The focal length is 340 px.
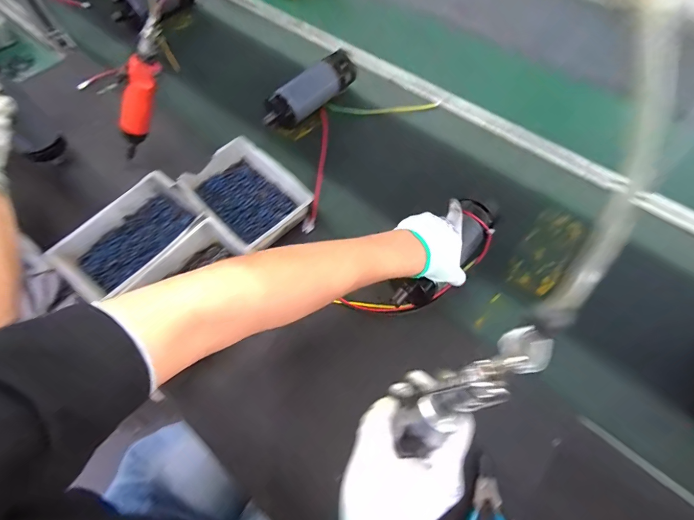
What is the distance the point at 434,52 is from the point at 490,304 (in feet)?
3.32

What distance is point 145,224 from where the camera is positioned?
1.910 ft

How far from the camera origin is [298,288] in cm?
33.3

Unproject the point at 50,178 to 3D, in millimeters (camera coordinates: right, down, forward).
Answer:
(-584, -162, 679)

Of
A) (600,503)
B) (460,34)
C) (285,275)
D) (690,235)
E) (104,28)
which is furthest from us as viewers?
(460,34)

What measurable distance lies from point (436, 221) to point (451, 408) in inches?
10.95

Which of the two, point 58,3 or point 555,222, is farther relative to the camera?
point 58,3

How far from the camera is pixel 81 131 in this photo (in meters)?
0.72

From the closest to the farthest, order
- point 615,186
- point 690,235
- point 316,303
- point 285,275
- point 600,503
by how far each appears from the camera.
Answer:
1. point 285,275
2. point 316,303
3. point 600,503
4. point 690,235
5. point 615,186

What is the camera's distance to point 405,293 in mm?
486

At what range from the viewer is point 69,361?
0.23 meters

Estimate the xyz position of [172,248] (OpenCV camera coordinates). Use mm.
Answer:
(-264, -17, 521)

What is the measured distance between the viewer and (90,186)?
70.3 cm

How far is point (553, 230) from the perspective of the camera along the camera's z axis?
605 millimetres

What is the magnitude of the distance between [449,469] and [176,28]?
1193 millimetres

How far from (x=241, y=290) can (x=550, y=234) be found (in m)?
0.54

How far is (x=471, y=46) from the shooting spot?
44.43 inches

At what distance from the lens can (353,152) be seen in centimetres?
66.3

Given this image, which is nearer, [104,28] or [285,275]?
[285,275]

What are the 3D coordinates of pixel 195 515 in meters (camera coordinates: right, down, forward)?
(-0.215, 0.364, 0.492)

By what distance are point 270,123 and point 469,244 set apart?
46.8 centimetres

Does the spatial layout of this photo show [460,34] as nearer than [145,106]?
No

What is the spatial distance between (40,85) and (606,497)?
1.34 metres
